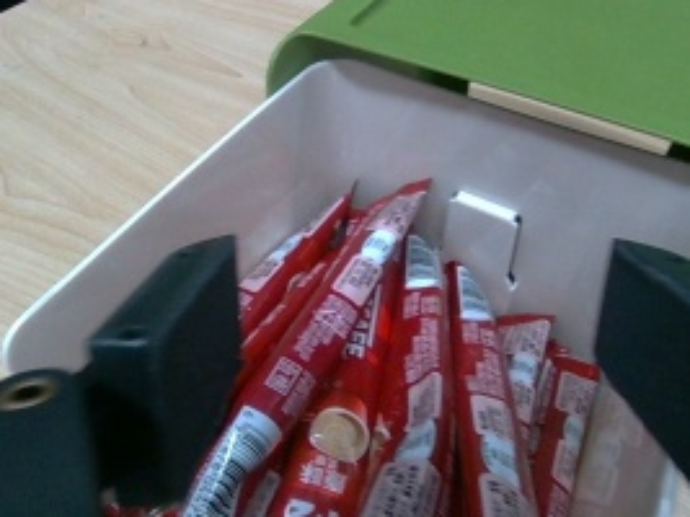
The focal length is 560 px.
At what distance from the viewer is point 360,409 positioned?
149mm

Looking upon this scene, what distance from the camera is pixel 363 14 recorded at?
18.1 cm

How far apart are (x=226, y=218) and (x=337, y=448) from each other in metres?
0.08

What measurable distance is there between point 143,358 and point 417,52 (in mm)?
129

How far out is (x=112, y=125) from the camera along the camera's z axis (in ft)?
1.18

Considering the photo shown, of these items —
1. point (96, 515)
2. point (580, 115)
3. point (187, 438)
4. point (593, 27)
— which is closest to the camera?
point (96, 515)

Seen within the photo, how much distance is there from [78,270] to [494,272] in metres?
0.14

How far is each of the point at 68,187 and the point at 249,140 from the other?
0.671 ft

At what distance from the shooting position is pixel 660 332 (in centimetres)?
8.1

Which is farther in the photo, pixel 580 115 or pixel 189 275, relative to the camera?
pixel 580 115

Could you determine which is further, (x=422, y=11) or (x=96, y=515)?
(x=422, y=11)

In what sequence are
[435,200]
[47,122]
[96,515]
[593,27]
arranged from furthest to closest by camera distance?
[47,122]
[435,200]
[593,27]
[96,515]

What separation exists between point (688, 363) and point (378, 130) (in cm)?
13.7

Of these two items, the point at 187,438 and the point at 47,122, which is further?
the point at 47,122

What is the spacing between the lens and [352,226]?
0.21 metres

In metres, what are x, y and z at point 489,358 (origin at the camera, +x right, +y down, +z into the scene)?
(0.042, 0.029, 0.163)

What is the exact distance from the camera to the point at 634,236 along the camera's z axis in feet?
0.55

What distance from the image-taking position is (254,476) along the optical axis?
129 millimetres

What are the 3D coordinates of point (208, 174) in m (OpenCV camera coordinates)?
(-0.038, -0.024, 0.159)

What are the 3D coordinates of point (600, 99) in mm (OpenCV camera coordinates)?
(67, -42, 144)

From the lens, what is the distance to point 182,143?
1.137 ft

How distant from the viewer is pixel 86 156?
342 mm

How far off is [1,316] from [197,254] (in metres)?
0.23
